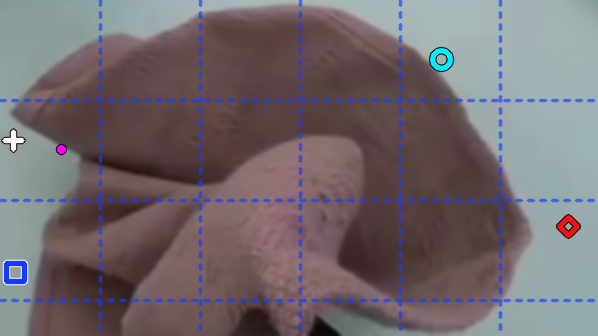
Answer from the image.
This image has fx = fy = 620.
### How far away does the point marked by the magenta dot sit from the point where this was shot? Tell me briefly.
It's about 47.9 cm away.

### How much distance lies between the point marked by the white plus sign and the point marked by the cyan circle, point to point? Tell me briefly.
Looks like 36.5 cm.

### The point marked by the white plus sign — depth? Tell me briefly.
47.9 cm from the camera.

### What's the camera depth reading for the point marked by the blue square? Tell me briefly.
Roughly 42.1 cm from the viewpoint.

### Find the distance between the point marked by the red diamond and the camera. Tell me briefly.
Around 48.1 cm.

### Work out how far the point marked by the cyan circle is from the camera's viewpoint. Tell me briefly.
That's 55.8 cm.

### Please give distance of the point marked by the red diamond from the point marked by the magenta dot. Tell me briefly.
Somewhere around 39.2 cm.

